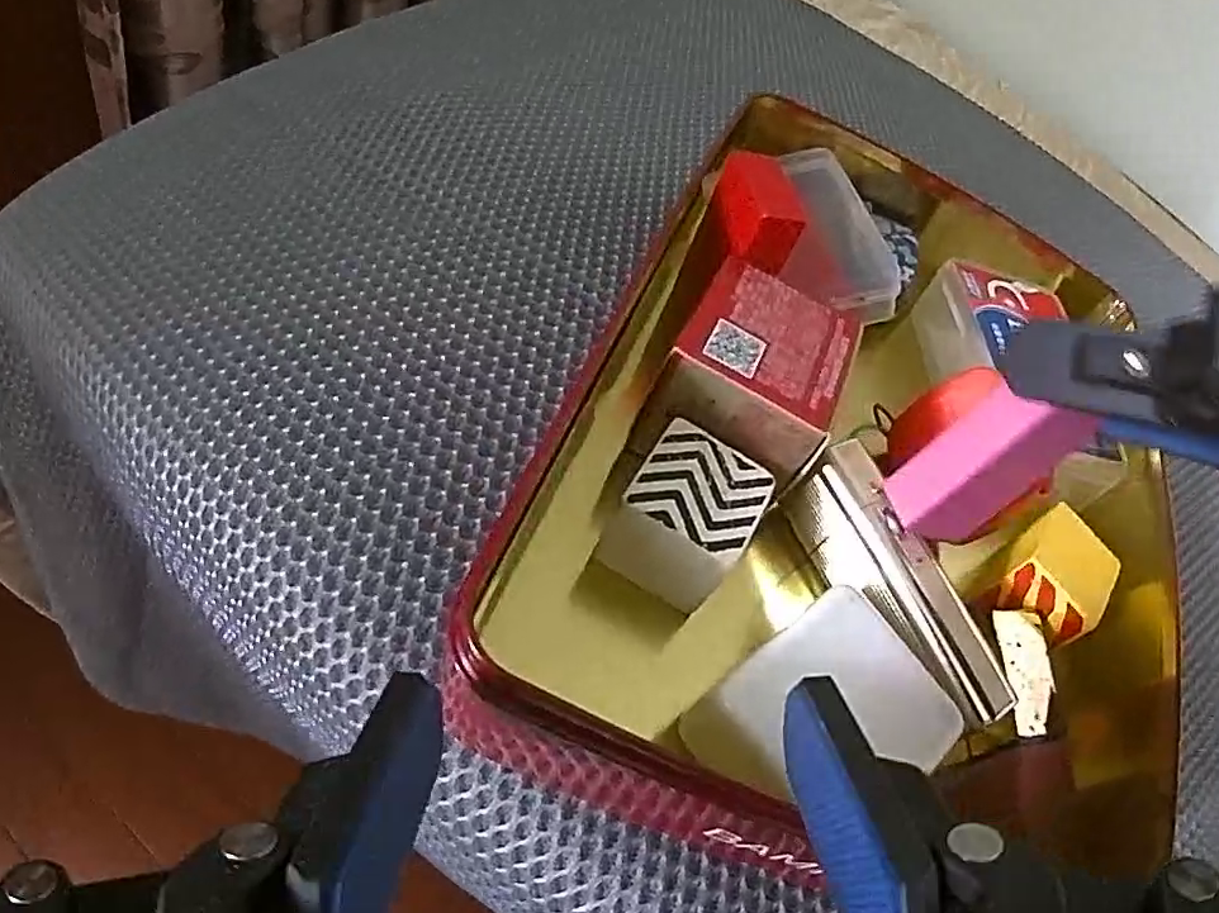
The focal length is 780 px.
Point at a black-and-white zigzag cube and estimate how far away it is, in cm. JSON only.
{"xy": [697, 500], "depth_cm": 17.1}
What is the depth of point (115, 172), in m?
0.239
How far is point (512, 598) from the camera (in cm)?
18.6
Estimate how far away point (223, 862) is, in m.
0.067
